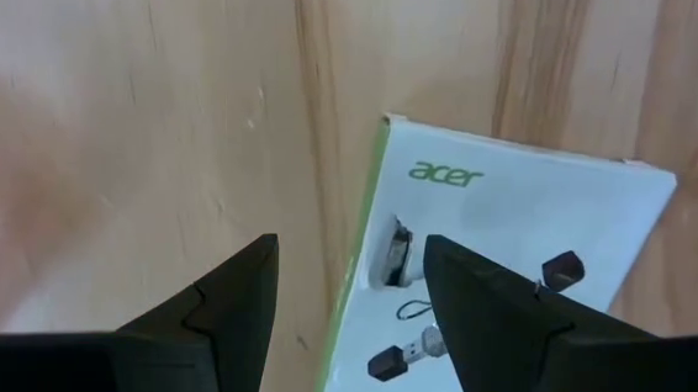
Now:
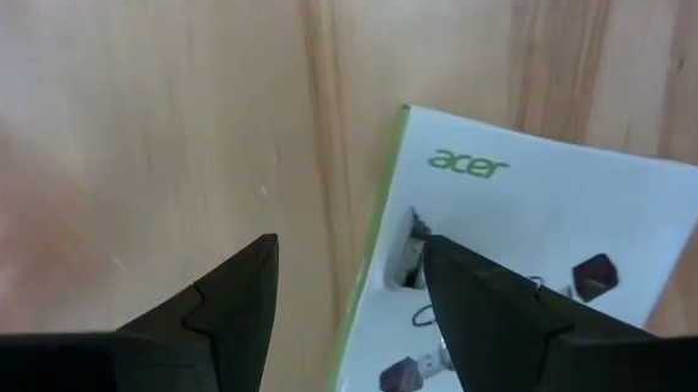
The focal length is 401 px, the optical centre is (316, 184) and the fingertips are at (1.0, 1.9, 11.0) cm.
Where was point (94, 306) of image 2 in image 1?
[87, 249]
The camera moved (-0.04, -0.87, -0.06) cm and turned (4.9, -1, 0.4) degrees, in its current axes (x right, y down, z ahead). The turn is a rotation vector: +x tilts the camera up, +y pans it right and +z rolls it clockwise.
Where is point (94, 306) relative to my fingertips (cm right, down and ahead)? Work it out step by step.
Same point in image 1: (87, 249)
Lens distortion: small
Without the rotation = (87, 249) rotated by (-4.9, 1, -0.4) degrees = (93, 286)
Disparity in y = 286 - 306 = -20 px
Pixels from centre = 286 - 184 = 102 px
Depth = (focal length · move down - pixels from centre · move ahead) / disparity = (401 · (-0.87) - 102 · (-0.06)) / (-20) = (-348.87 - (-6.12)) / (-20) = -342.75 / (-20) = 17.1 cm
Right of the camera ≈ -9.6 cm
Down from the camera ≈ 5.3 cm
Offset = (right, down, depth) - fingertips = (-9.6, 5.3, 17.1) - (1.0, 1.9, 11.0) = (-10.6, 3.4, 6.1) cm
Between the fingers? no
